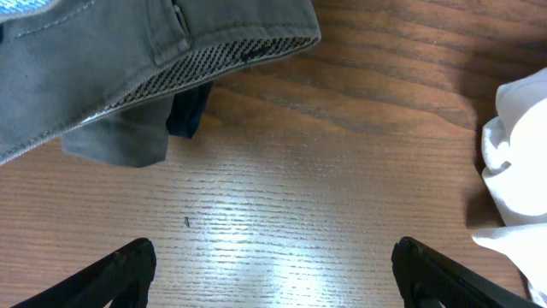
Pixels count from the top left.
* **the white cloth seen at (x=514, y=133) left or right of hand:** right
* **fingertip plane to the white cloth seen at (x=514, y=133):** 0.073 meters
